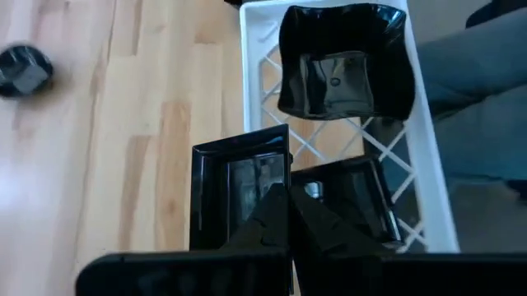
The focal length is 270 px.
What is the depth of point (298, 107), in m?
0.183
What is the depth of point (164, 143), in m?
0.363
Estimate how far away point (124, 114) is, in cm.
37.7
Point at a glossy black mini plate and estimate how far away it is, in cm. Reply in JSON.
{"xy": [348, 73], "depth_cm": 19.5}
